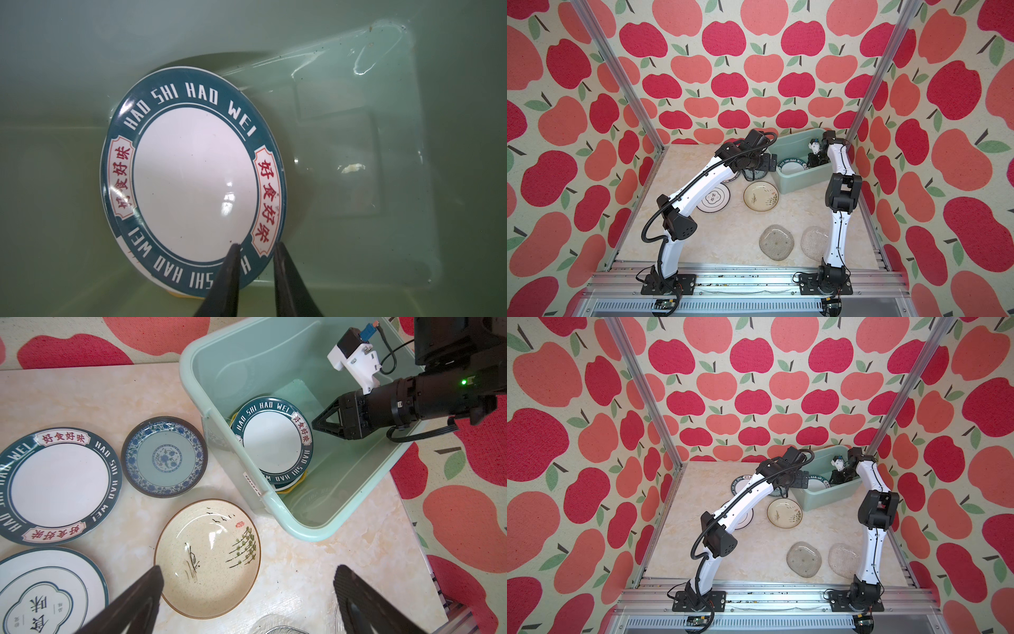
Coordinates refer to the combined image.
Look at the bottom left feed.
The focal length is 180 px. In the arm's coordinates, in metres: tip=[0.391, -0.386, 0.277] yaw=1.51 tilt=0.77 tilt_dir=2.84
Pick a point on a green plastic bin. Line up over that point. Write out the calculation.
Green plastic bin: at (302, 534)
Spot straight below the gripper: (216, 539)
Offset right in the picture ≈ 0.073 m
Offset up in the picture ≈ 0.015 m
Picture right, in the arm's axes = (cos(yaw), sin(yaw)) = (cos(1.51), sin(1.51)) = (0.061, 0.998)
Picture up, in the arm's axes = (-sin(yaw), cos(yaw)) = (-0.998, 0.061)
Move = offset right * picture right + offset up * picture up = 0.073 * (0.061, 0.998) + 0.015 * (-0.998, 0.061) = (-0.011, 0.074) m
Goal = tip + move = (0.391, -0.386) + (-0.011, 0.074) = (0.380, -0.312) m
Distance to move = sqrt((-0.011)^2 + 0.074^2) = 0.075 m
Lined up already (within 0.02 m)? 0.075 >= 0.02, so no
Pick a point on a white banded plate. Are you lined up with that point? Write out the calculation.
White banded plate: at (41, 591)
Spot straight below the gripper: (216, 539)
Offset right in the picture ≈ -0.255 m
Offset up in the picture ≈ -0.064 m
Picture right, in the arm's axes = (cos(yaw), sin(yaw)) = (cos(1.51), sin(1.51)) = (0.061, 0.998)
Picture up, in the arm's axes = (-sin(yaw), cos(yaw)) = (-0.998, 0.061)
Move = offset right * picture right + offset up * picture up = -0.255 * (0.061, 0.998) + (-0.064) * (-0.998, 0.061) = (0.048, -0.258) m
Goal = tip + move = (0.391, -0.386) + (0.048, -0.258) = (0.439, -0.644) m
Distance to move = sqrt(0.048^2 + (-0.258)^2) = 0.262 m
Lined up (within 0.02 m)? 0.262 >= 0.02, so no
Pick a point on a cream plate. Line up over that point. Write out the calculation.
Cream plate: at (209, 558)
Spot straight below the gripper: (216, 539)
Offset right in the picture ≈ -0.012 m
Offset up in the picture ≈ -0.030 m
Picture right, in the arm's axes = (cos(yaw), sin(yaw)) = (cos(1.51), sin(1.51)) = (0.061, 0.998)
Picture up, in the arm's axes = (-sin(yaw), cos(yaw)) = (-0.998, 0.061)
Move = offset right * picture right + offset up * picture up = -0.012 * (0.061, 0.998) + (-0.030) * (-0.998, 0.061) = (0.029, -0.014) m
Goal = tip + move = (0.391, -0.386) + (0.029, -0.014) = (0.420, -0.400) m
Distance to move = sqrt(0.029^2 + (-0.014)^2) = 0.032 m
Lined up already (within 0.02 m)? 0.032 >= 0.02, so no
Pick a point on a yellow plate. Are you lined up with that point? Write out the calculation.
Yellow plate: at (290, 488)
Spot straight below the gripper: (216, 539)
Offset right in the picture ≈ 0.146 m
Offset up in the picture ≈ 0.093 m
Picture right, in the arm's axes = (cos(yaw), sin(yaw)) = (cos(1.51), sin(1.51)) = (0.061, 0.998)
Picture up, in the arm's axes = (-sin(yaw), cos(yaw)) = (-0.998, 0.061)
Move = offset right * picture right + offset up * picture up = 0.146 * (0.061, 0.998) + 0.093 * (-0.998, 0.061) = (-0.084, 0.151) m
Goal = tip + move = (0.391, -0.386) + (-0.084, 0.151) = (0.307, -0.235) m
Distance to move = sqrt((-0.084)^2 + 0.151^2) = 0.173 m
Lined up (within 0.02 m)? 0.173 >= 0.02, so no
